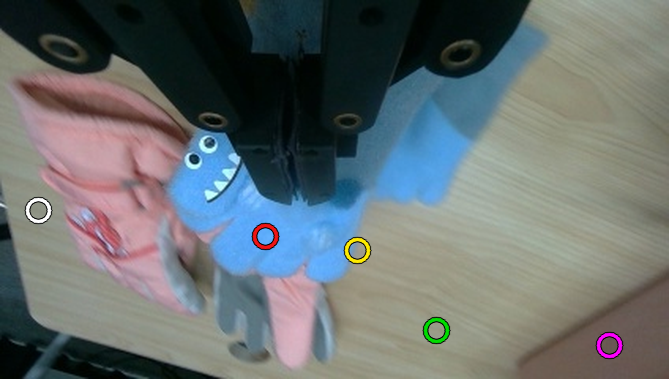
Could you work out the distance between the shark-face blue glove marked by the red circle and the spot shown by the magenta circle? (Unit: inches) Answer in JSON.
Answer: {"estimate_in": 12.8}
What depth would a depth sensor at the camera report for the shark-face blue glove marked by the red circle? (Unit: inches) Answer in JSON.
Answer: {"estimate_in": 4.3}
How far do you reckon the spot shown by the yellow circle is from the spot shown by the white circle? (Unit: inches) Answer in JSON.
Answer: {"estimate_in": 10.9}
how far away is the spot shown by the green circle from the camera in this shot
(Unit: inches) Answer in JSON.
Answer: {"estimate_in": 13.5}
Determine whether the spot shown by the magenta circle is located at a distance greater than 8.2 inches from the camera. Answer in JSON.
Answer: {"estimate": true}
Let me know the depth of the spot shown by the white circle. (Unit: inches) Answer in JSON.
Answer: {"estimate_in": 11.6}
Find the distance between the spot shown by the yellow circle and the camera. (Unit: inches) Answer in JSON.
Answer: {"estimate_in": 11.3}
